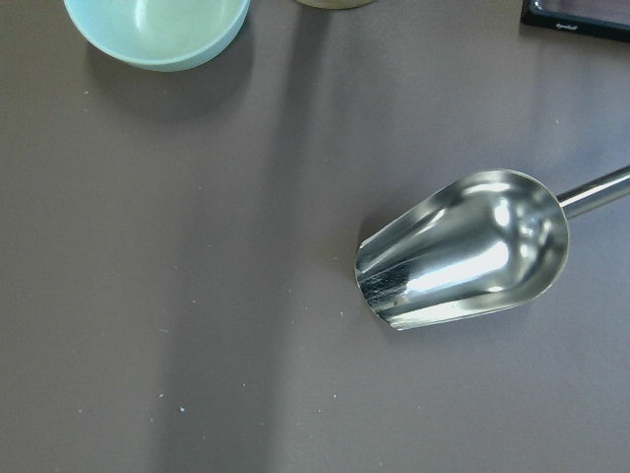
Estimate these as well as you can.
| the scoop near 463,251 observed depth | 13.3 in |
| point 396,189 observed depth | 14.2 in |
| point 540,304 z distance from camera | 13.9 in |
